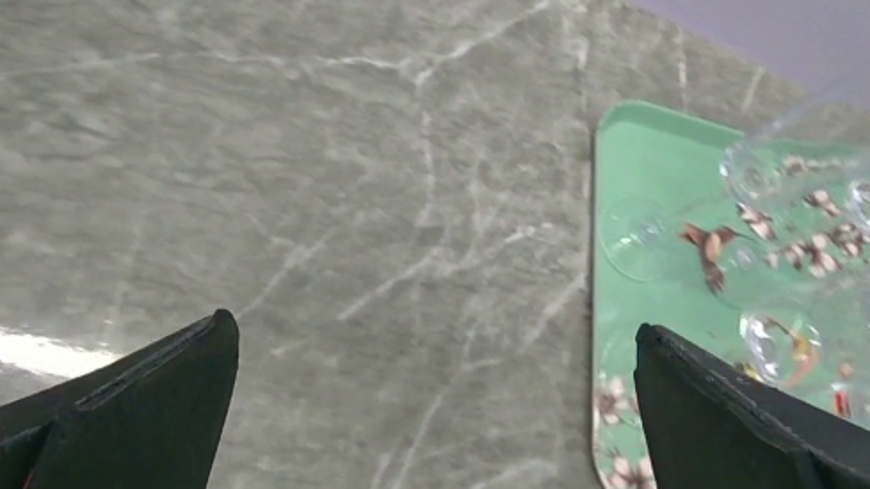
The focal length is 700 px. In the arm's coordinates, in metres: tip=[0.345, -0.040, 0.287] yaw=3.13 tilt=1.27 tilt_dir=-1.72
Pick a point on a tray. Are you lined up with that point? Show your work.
Tray: pixel (655, 152)
Where the gripper would land, going straight down: (259, 442)
Error right in the image ≈ 0.279 m
Error up in the image ≈ 0.234 m
Image right, in the arm's axes = (cos(yaw), sin(yaw)) = (cos(3.13), sin(3.13)) = (-1.000, 0.012)
Image up, in the arm's axes = (-sin(yaw), cos(yaw)) = (-0.012, -1.000)
Move = error right × image right + error up × image up = 0.279 × (-1.000, 0.012) + 0.234 × (-0.012, -1.000) = (-0.282, -0.231) m
New position = tip + move = (0.345, -0.040) + (-0.282, -0.231) = (0.063, -0.271) m
Length of the move = √((-0.282)² + (-0.231)²) = 0.365 m
Lined up (within 0.02 m)? 0.365 ≥ 0.02, so no
